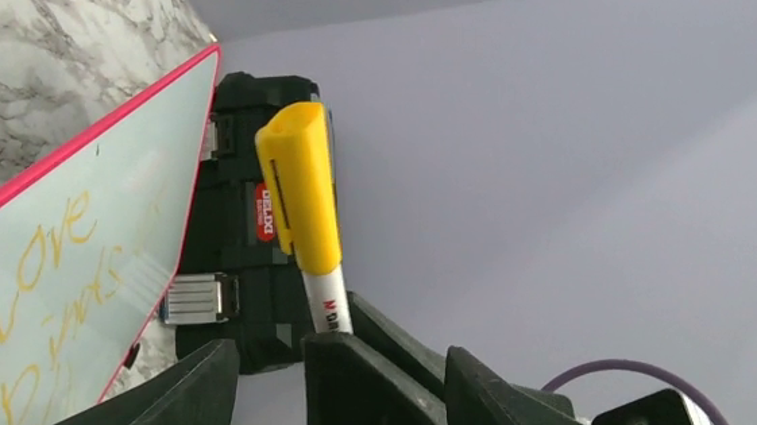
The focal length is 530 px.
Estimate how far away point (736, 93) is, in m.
0.811
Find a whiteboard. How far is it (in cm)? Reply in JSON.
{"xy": [46, 279], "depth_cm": 29.9}
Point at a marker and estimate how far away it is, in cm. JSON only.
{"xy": [292, 143], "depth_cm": 10.6}
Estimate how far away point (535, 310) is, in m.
0.838
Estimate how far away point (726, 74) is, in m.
0.818
